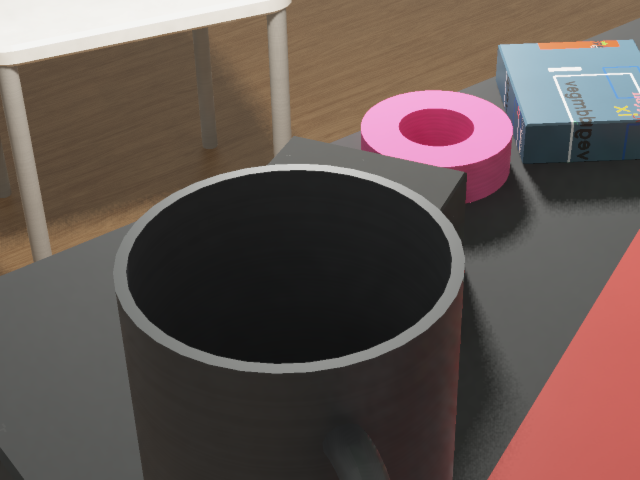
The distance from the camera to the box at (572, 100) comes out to 0.536 metres.
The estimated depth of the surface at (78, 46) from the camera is 1.618 metres.
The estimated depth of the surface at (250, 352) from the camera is 0.353 metres.
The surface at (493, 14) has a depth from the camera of 2.687 metres.
